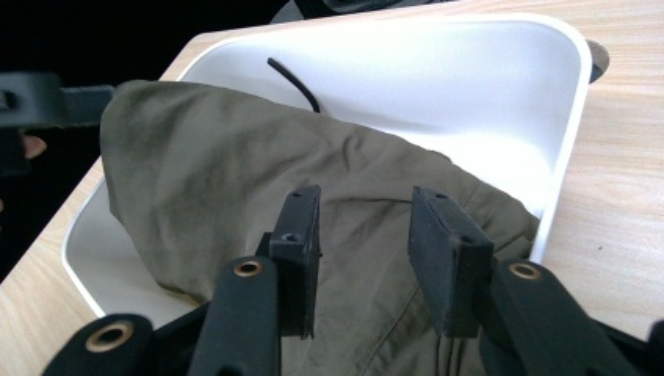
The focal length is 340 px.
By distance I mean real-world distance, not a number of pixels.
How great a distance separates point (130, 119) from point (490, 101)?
232mm

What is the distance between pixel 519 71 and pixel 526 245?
3.30 inches

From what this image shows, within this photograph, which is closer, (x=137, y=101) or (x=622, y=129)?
(x=622, y=129)

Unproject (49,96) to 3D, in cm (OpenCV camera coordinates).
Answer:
(-14.0, -4.5, 16.7)

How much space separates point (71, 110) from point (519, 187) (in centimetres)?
29.1

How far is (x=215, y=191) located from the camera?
0.752 ft

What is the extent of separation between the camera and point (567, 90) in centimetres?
14.6

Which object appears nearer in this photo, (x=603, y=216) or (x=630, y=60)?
(x=603, y=216)

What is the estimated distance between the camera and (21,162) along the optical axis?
0.225 meters

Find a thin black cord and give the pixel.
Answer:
[293, 83]

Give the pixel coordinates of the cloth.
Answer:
(235, 155)

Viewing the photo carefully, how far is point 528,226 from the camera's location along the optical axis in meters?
0.159

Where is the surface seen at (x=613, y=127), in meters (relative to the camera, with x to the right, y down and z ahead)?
(0.166, -0.035, 0.199)

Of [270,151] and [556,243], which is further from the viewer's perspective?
[270,151]

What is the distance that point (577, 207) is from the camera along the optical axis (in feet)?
0.611

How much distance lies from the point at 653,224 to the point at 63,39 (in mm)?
1177

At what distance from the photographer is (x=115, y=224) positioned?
0.255 metres

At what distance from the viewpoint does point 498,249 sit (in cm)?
15.3

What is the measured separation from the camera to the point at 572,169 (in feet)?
0.646
